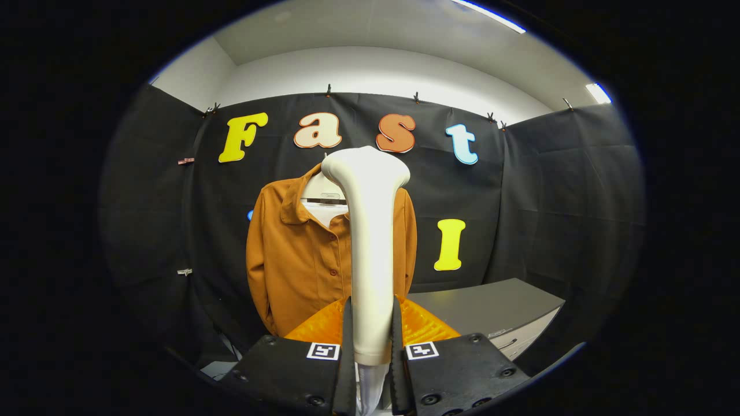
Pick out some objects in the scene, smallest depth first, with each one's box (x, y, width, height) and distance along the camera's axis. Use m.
brown button-up shirt: [246, 164, 171, 172], 0.413 m
white clothes hanger: [301, 171, 45, 34], 0.450 m
yellow letter: [219, 112, 49, 51], 0.758 m
yellow letter: [294, 113, 48, 35], 0.834 m
yellow letter: [434, 219, 31, 52], 0.933 m

